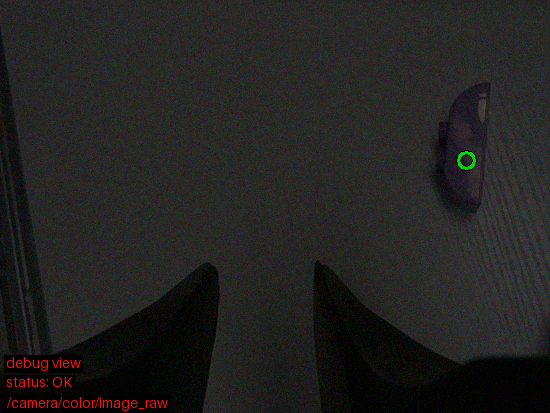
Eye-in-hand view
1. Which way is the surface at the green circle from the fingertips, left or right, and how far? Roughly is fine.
97 mm right
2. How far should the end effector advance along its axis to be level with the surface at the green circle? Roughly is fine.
95 mm
